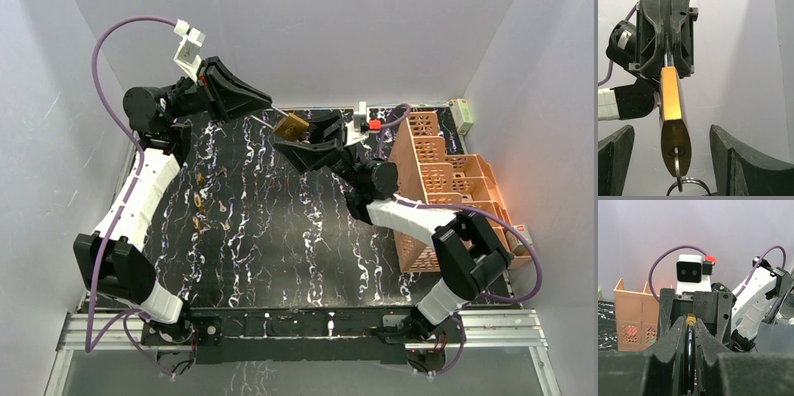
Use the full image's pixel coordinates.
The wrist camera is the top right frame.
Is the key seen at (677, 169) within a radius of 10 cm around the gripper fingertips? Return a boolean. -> true
